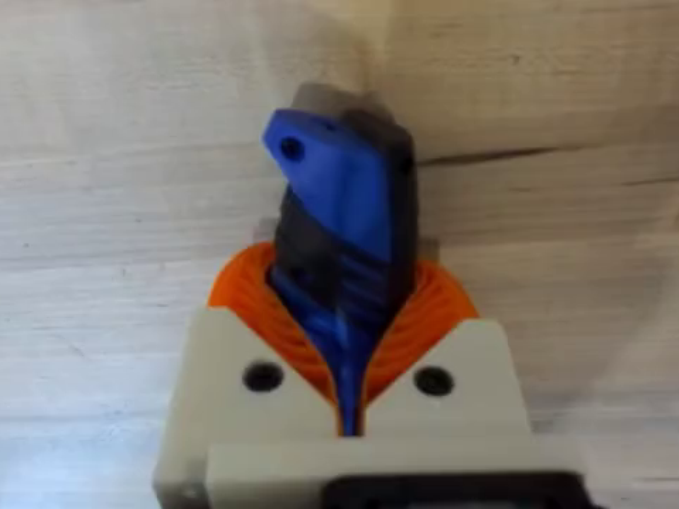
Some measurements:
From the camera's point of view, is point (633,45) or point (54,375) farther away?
The more distant is point (54,375).
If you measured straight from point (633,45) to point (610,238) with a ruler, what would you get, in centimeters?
Roughly 6.8 cm in a straight line.
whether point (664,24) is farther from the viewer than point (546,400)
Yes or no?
no
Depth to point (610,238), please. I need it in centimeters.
19.1 cm or so.
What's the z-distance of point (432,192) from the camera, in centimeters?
It's roughly 18.5 cm from the lens.
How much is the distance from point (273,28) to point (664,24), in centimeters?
roughly 11.7 cm
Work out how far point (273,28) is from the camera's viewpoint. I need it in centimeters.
About 16.0 cm.
